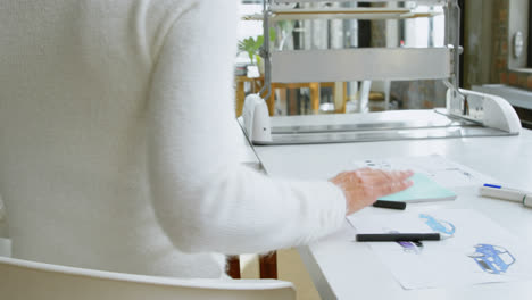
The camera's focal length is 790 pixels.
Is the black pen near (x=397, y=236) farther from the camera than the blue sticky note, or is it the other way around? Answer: The blue sticky note is further.
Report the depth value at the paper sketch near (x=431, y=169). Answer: 1.51 meters from the camera.
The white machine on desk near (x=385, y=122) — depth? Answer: 2.11 meters or so.
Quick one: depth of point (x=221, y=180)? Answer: I'd say 1.02 meters.
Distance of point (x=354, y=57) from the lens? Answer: About 1.95 meters.
